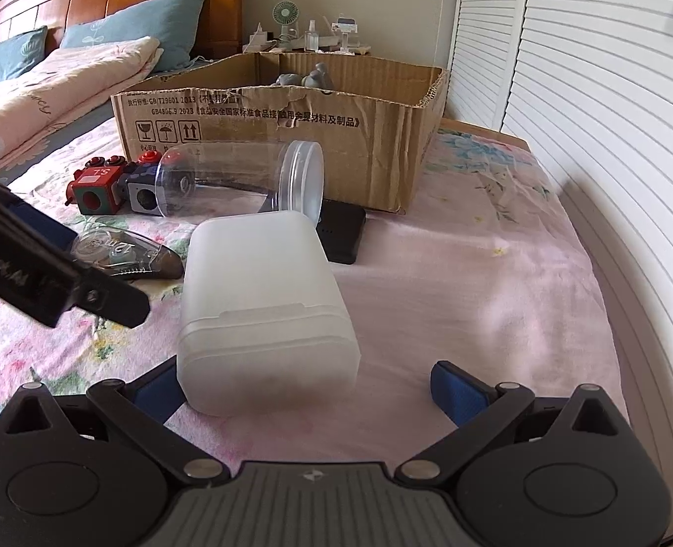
(1) Farther one, the point at column 427, row 412 or the point at column 386, row 191?
Solution: the point at column 386, row 191
(2) From the camera's point of view, is the point at column 372, row 160 or the point at column 386, row 23 farther away?
Solution: the point at column 386, row 23
(3) Please tell me the depth of the point at column 47, row 52 as seen from the camera.
Solution: 1120 millimeters
(4) What is the true 3D distance from the point at column 386, row 191 to the point at column 78, row 210?
Solution: 242 millimeters
(5) Along the viewing direction, how far away is the point at column 78, row 210?
Solution: 244 millimeters
(6) I'm checking: the point at column 412, row 232 further than 100 millimeters from the camera? Write 1 for yes and 0 for no.
Solution: 1
